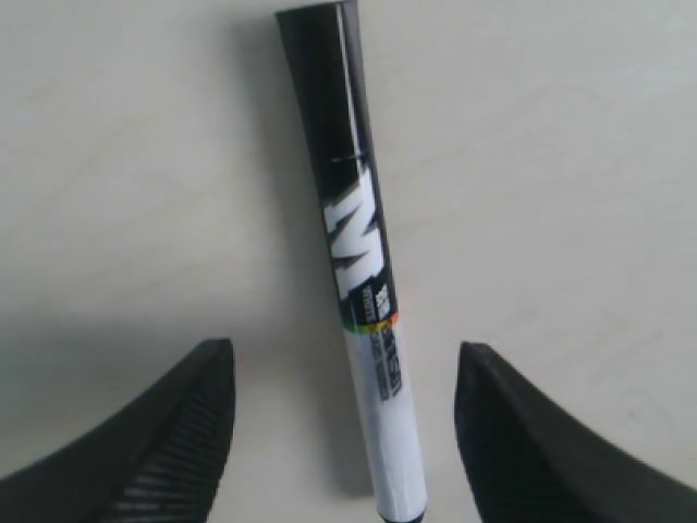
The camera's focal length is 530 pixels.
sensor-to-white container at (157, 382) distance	Not in frame
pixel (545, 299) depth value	0.15m
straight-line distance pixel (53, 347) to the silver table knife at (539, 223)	Silver table knife not visible
